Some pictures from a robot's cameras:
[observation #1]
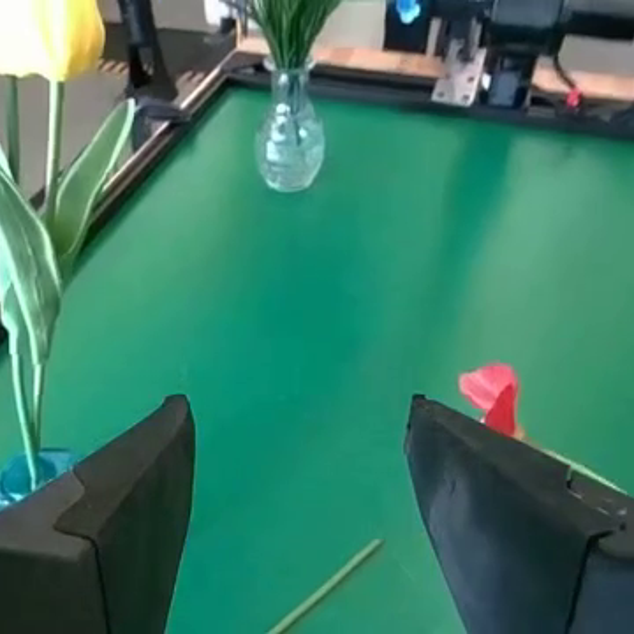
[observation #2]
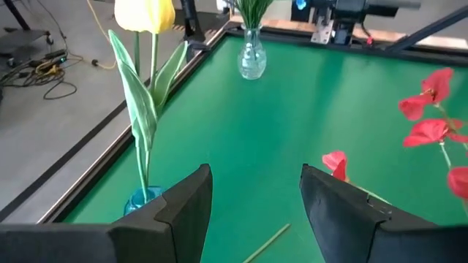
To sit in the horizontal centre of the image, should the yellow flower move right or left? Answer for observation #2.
right
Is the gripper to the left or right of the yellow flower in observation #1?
right
